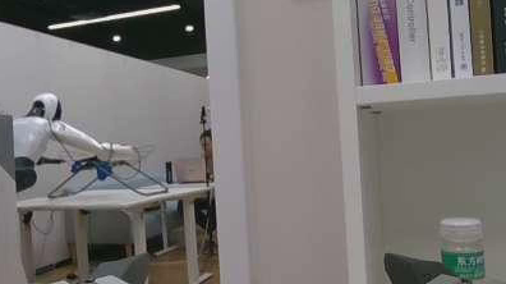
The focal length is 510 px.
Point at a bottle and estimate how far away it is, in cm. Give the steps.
Location: (463, 233)
Edge pixels: (441, 254), (483, 252)
Size in the image = √((483 - 441)² + (254 - 252)²) = 42 px
True size ≈ 3.9 cm
Depth = focal length × true size / size in the image = 510 × 3.9 / 42 = 47.4 cm
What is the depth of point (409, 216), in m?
0.717
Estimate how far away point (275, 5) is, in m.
0.785
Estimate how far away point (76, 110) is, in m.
4.704
